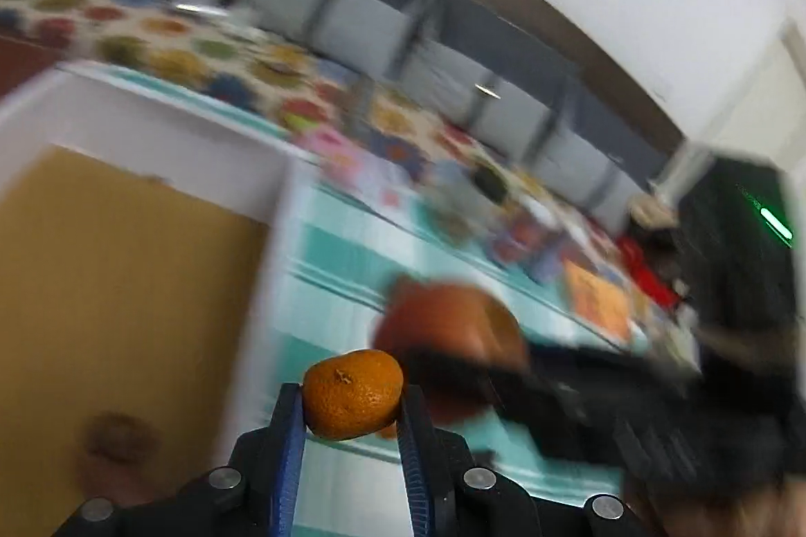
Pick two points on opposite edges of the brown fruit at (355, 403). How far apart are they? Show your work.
True size ≈ 2.4 cm
Opposite edges: (343, 354), (363, 434)
Apparent size = √((363 - 343)² + (434 - 354)²) = 82 px
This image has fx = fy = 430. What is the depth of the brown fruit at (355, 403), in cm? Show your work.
Distance = focal length · true size / apparent size = 430 · 2.4 / 82 = 12.6 cm
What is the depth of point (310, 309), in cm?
44.5
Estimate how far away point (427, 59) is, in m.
1.22
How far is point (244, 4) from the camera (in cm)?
108.7
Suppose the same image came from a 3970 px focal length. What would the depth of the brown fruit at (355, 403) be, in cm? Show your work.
Distance = focal length · true size / apparent size = 3970 · 2.4 / 82 = 116.2 cm
